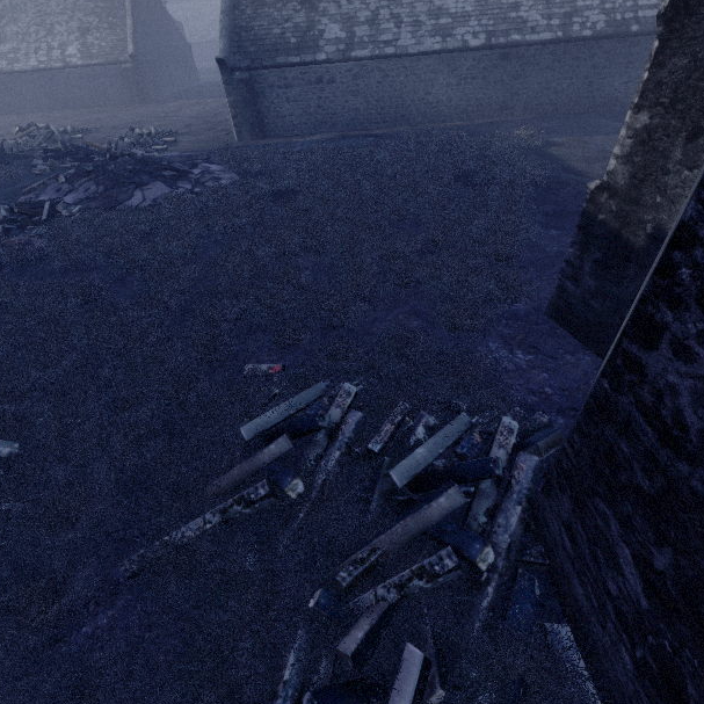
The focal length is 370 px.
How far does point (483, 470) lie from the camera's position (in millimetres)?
3745

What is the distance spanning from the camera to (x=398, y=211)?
964 cm

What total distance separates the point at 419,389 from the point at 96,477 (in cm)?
406

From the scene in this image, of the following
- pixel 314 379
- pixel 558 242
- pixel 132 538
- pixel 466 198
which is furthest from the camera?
pixel 466 198

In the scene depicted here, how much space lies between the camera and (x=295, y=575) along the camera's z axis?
3.47m

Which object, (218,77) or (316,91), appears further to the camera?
(218,77)

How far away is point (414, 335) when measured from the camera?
5.97m

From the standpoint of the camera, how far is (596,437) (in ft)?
8.54

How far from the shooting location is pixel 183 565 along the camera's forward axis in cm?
362

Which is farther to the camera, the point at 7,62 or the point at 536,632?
the point at 7,62

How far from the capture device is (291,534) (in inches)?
151

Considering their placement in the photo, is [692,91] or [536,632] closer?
[536,632]

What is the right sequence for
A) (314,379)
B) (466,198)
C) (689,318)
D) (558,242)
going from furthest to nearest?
(466,198) > (558,242) > (314,379) > (689,318)

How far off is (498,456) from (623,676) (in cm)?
187

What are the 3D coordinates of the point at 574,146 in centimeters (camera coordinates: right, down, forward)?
(832, -767, 1358)

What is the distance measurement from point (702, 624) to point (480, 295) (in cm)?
548

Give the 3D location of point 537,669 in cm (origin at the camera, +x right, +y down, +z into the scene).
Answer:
(148, 252, 296)

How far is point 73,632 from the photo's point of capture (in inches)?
142

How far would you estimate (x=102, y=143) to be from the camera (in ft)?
66.3

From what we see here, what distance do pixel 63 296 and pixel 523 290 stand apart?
9.07 m

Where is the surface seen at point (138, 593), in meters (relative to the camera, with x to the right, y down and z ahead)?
(-2.13, 2.41, 3.80)

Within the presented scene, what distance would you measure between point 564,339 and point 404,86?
16.4 metres

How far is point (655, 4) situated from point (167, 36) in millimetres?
38515
